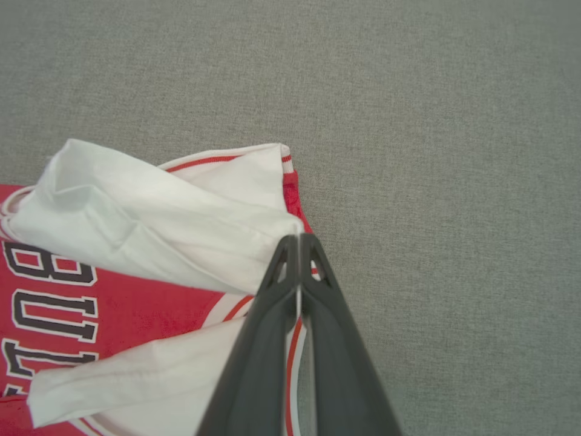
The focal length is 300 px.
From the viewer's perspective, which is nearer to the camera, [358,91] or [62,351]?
[62,351]

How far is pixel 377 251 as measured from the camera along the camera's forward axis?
19.8cm

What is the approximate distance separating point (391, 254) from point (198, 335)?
0.427 ft

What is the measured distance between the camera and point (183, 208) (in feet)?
0.407

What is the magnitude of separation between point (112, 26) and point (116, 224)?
20.0 centimetres

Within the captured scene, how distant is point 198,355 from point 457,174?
0.206 m

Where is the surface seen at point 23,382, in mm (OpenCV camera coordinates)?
(-170, 105, 180)

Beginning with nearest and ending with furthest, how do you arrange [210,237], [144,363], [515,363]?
[210,237] < [144,363] < [515,363]

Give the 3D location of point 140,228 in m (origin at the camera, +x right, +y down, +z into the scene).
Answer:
(-0.063, 0.004, 0.124)

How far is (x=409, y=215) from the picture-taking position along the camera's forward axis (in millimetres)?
203

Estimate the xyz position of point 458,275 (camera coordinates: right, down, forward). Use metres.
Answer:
(0.111, 0.038, 0.197)

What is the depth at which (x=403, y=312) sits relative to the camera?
0.192 metres

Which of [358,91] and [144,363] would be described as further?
[358,91]

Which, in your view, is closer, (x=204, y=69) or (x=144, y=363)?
(x=144, y=363)

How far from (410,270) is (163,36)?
253 millimetres

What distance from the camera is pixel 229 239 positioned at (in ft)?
0.403

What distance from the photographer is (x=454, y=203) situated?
0.207m

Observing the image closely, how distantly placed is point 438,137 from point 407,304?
0.122m

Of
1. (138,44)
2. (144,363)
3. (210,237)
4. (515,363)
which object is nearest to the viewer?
(210,237)

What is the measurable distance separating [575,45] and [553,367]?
266mm

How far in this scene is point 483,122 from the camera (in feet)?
0.726

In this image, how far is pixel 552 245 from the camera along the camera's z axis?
20.4cm

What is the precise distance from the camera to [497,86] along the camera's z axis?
0.230 meters
